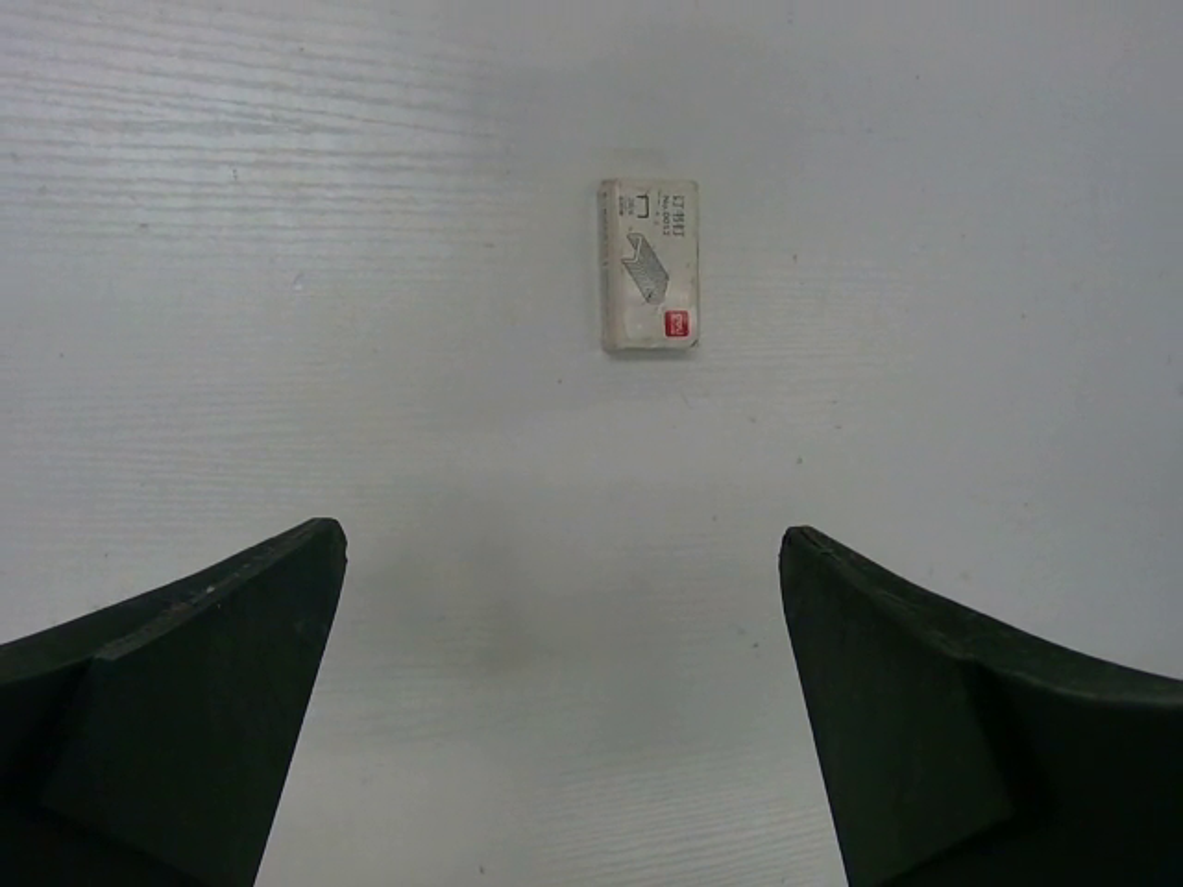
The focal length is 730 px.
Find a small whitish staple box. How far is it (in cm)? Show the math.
Location: (647, 213)
Edges: (648, 180), (648, 348)
Apparent size = 348 − 180 = 168 px
Physical size ≈ 5.3 cm
Distance = focal length × physical size / apparent size = 730 × 5.3 / 168 = 23.0 cm
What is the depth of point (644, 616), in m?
0.27
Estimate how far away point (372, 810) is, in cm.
25.2
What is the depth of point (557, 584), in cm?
25.6
